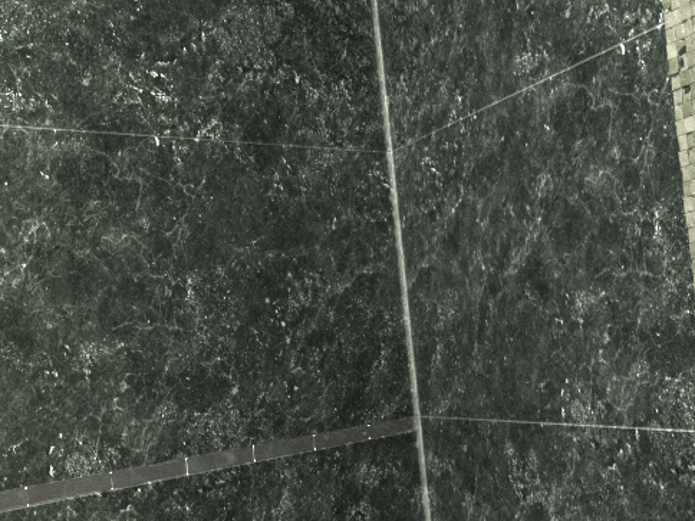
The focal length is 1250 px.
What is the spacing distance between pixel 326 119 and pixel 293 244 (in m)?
0.27

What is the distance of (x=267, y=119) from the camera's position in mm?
2394

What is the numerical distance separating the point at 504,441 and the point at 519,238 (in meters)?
0.38

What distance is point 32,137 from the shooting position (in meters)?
2.04

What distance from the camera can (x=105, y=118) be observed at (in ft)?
7.02

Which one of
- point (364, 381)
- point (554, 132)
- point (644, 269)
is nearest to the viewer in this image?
point (644, 269)

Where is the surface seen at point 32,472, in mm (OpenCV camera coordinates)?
(-470, 322, 1964)

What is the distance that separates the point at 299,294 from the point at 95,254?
0.44 meters

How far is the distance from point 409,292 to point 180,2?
2.38ft

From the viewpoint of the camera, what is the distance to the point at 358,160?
2.55 meters

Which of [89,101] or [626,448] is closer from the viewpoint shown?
[626,448]

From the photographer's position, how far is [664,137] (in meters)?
1.67

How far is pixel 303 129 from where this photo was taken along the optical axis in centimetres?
246

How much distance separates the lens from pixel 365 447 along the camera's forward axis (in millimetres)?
2473

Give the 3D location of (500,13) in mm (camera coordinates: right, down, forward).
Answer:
(258, -413, 2106)

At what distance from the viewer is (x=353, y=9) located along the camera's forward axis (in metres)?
2.60

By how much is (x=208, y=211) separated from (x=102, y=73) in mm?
294

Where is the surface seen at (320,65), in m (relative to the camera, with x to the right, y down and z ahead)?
(-0.05, -0.38, 2.51)

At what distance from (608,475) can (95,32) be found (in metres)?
1.10

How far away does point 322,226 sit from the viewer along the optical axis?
2460 millimetres

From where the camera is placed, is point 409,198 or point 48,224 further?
point 409,198

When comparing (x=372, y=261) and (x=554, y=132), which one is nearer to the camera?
(x=554, y=132)

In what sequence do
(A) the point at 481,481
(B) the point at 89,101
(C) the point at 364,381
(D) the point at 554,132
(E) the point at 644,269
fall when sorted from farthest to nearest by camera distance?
(C) the point at 364,381, (A) the point at 481,481, (B) the point at 89,101, (D) the point at 554,132, (E) the point at 644,269
